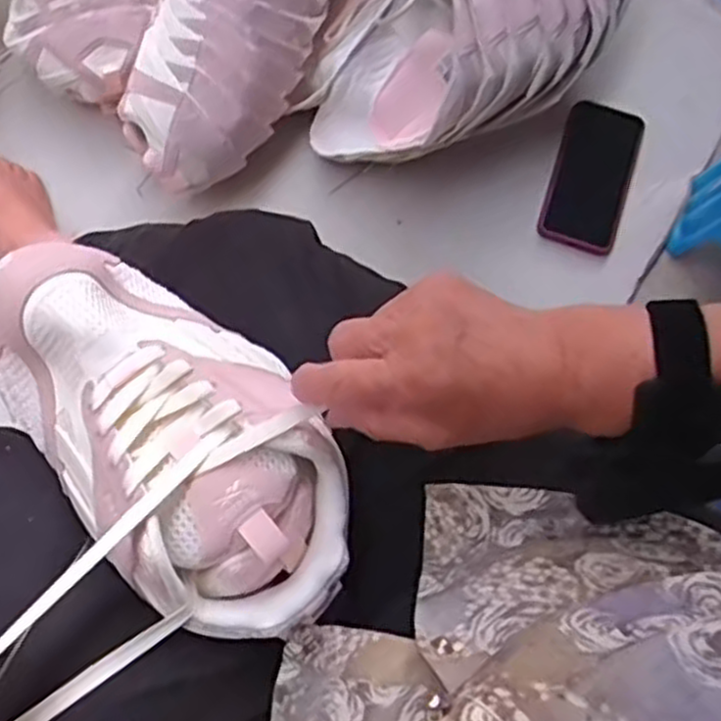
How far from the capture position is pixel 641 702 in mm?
222

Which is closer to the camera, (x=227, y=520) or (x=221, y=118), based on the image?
(x=227, y=520)

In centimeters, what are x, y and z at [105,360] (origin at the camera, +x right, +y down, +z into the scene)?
(-12.7, 0.0, 37.6)

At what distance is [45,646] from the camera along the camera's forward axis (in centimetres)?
37.1

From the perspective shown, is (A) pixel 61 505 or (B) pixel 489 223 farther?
(B) pixel 489 223

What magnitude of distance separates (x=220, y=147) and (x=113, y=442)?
0.451 metres

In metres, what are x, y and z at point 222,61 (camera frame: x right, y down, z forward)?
(-0.129, -0.280, 0.710)

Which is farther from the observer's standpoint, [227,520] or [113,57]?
[113,57]

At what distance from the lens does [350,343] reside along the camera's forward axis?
13.86 inches

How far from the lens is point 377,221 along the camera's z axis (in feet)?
2.733

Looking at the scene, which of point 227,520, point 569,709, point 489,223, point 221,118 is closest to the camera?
point 569,709

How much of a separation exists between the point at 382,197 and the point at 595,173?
0.769ft

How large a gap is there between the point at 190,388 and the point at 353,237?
48.1cm

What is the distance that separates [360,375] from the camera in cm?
33.5

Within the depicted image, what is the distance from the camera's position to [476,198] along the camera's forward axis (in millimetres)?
838

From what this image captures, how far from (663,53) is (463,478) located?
0.704 metres

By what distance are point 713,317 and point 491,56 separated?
454 millimetres

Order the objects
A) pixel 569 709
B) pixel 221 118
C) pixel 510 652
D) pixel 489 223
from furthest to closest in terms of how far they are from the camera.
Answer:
pixel 489 223 > pixel 221 118 > pixel 510 652 > pixel 569 709

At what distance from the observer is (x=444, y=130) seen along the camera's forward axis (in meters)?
0.744

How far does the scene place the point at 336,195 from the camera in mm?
813

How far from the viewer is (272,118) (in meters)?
0.787

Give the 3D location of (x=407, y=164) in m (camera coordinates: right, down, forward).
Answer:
(0.048, -0.207, 0.818)

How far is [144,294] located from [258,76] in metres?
0.389
